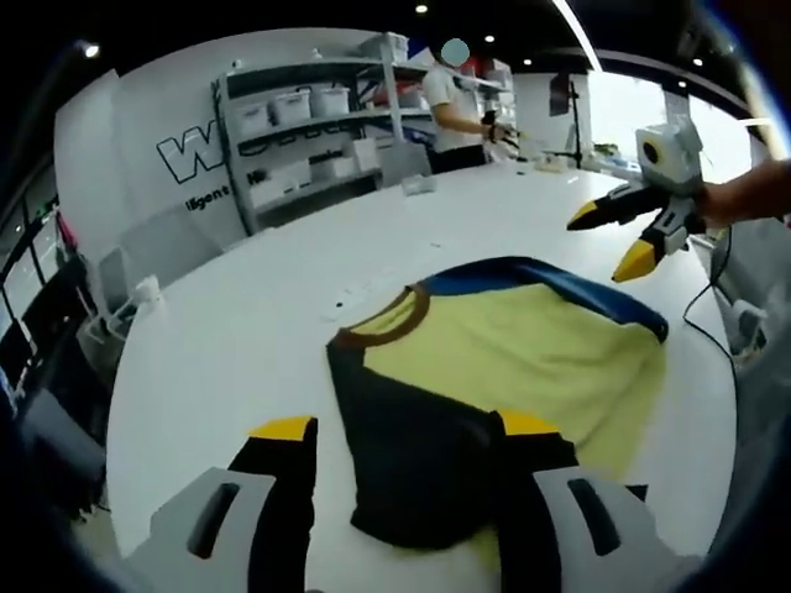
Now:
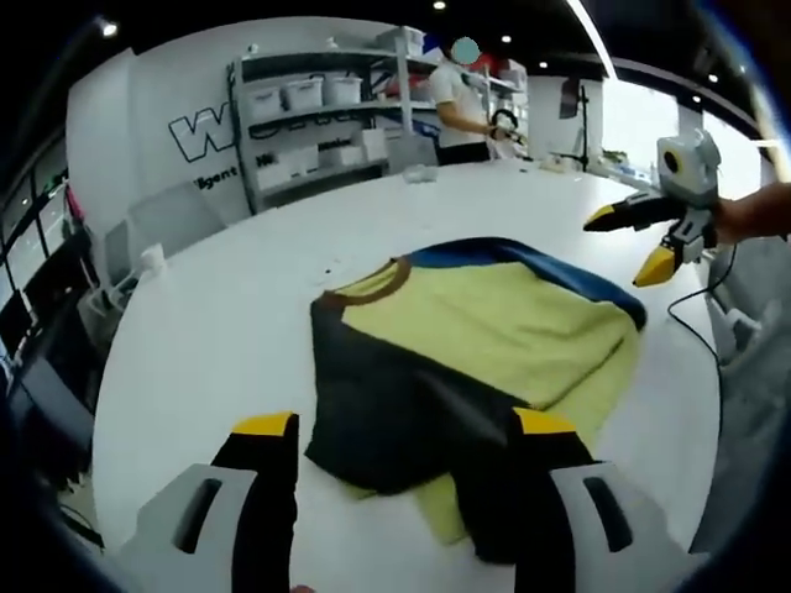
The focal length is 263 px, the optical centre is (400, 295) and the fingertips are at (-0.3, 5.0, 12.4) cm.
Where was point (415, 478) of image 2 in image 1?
[462, 533]
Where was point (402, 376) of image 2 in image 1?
[437, 426]
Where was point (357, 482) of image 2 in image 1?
[402, 542]
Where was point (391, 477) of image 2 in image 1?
[433, 532]
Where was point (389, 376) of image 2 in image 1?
[424, 427]
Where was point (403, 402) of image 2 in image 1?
[442, 455]
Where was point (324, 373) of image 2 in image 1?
[353, 427]
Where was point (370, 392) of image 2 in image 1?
[406, 447]
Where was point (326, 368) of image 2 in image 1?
[354, 421]
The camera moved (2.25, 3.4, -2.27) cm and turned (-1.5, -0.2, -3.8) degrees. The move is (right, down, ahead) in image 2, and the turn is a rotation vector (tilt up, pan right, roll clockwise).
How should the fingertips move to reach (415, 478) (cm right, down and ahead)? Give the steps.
Match in image 1: (462, 533)
Lens distortion: too large to triangulate
Depth by eye: about 14.5 cm
Right of the camera: about 1.1 cm
Down from the camera: about 12.2 cm
From the fingertips = (right, down, depth) - fingertips = (1.1, 12.2, 14.5) - (-0.3, 5.0, 12.4) = (1.4, 7.2, 2.1) cm
Would closing now pinch that exact spot? no
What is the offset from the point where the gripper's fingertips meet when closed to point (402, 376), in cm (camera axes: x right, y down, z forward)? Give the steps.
Match in image 1: (437, 426)
Lens distortion: too large to triangulate
Depth by eye: about 22.0 cm
Right of the camera = (x - centre x) * depth / focal length = (402 - 400) * 22.0 / 263 = 0.2 cm
Down from the camera = (y - centre y) * depth / focal length = (376 - 295) * 22.0 / 263 = 6.8 cm
From the fingertips = (right, down, depth) - fingertips = (0.2, 6.8, 22.0) - (-0.3, 5.0, 12.4) = (0.5, 1.8, 9.6) cm
Would closing now pinch that exact spot? no
